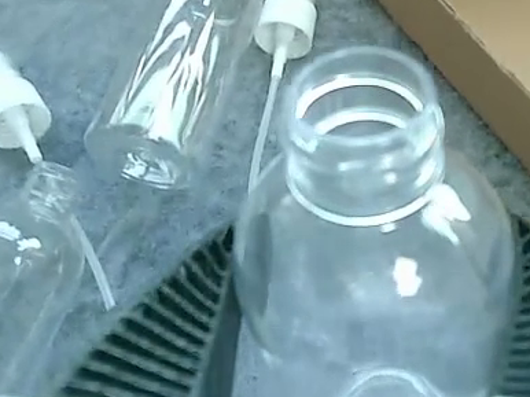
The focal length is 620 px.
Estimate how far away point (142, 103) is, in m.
0.22
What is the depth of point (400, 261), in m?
0.10
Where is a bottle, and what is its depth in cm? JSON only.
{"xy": [375, 243], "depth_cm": 9.6}
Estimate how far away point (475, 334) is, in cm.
9.8
